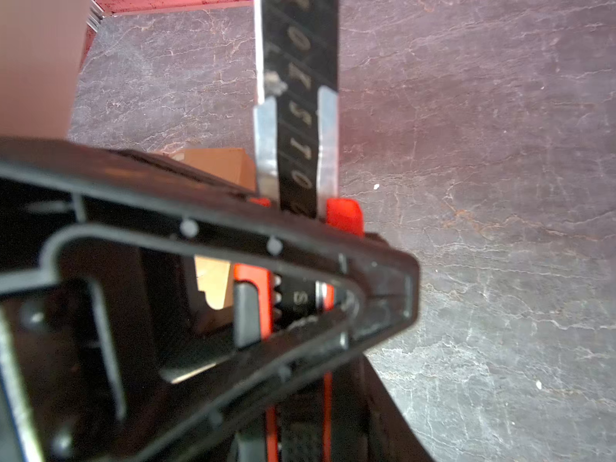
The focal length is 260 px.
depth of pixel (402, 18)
Roughly 0.36 meters
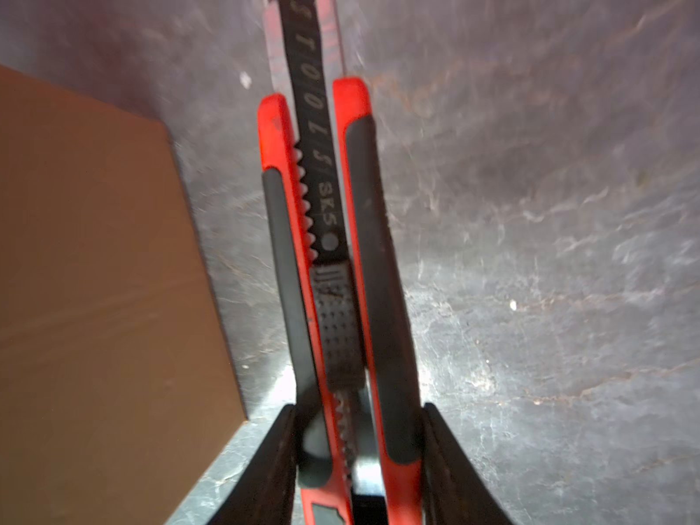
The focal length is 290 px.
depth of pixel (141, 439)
Roughly 0.16 meters
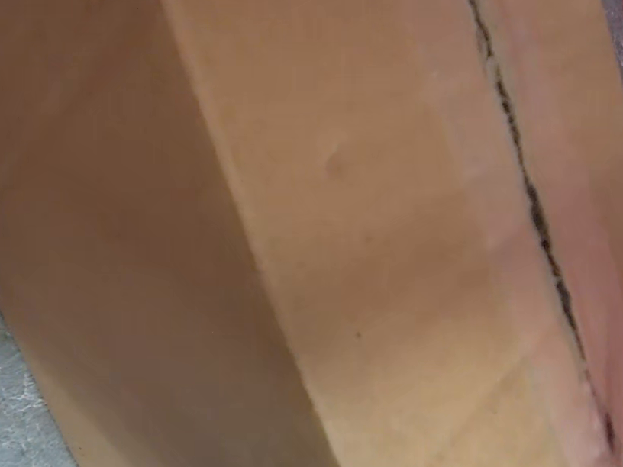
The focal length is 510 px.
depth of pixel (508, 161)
Roughly 0.11 meters
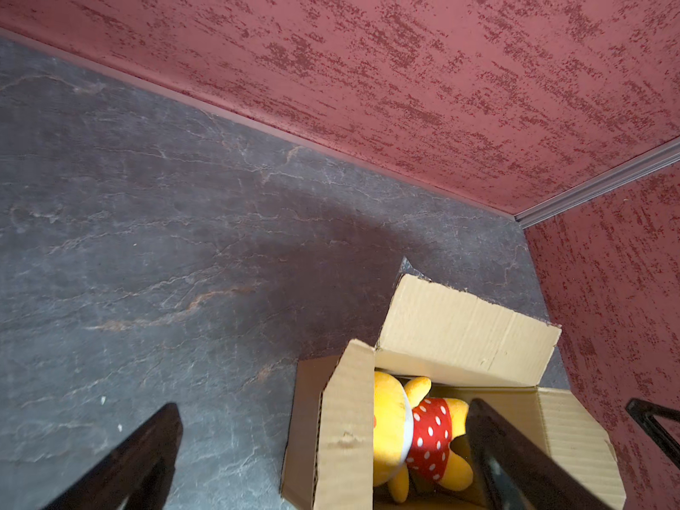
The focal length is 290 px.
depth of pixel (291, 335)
Roughly 0.38 meters
